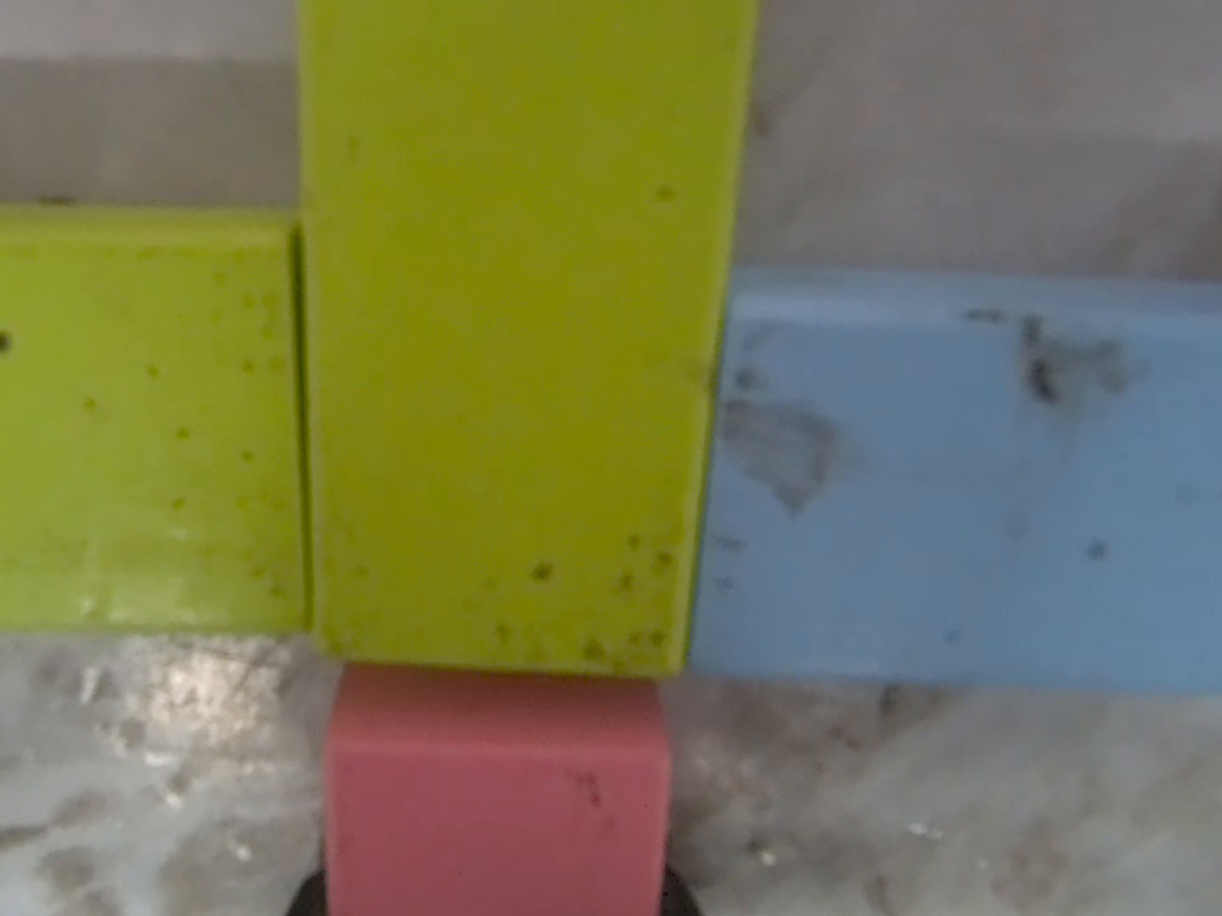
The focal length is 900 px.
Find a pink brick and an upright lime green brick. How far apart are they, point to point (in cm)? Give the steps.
Pink brick: at (502, 867), depth ≈ 7.3 cm
Upright lime green brick: at (522, 169), depth ≈ 6.0 cm
Difference in the image plane ≈ 4.9 cm
Depth difference = 7.3 - 6.0 = 1.3 cm
Total distance = √(difference in the image plane² + depth difference²) = √(4.9² + 1.3²) = 5.1 cm
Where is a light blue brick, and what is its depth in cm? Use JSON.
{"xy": [1105, 491], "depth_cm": 6.6}
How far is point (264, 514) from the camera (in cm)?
6.7
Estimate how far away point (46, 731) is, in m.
0.091
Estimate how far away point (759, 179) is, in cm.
7.4
